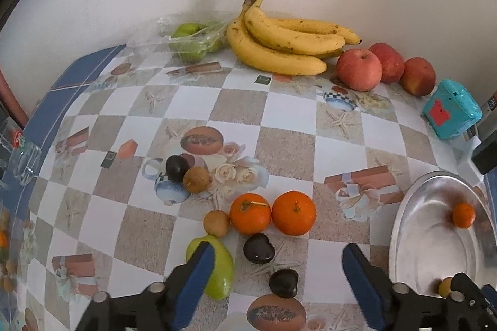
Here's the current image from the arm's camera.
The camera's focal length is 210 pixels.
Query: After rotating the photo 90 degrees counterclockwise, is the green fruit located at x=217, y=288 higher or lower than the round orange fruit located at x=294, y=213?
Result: lower
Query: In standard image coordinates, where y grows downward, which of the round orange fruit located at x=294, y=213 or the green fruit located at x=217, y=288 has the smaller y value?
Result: the round orange fruit
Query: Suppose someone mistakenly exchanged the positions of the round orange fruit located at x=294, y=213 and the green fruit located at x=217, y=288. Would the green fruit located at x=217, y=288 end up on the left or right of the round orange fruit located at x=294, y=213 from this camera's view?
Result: right
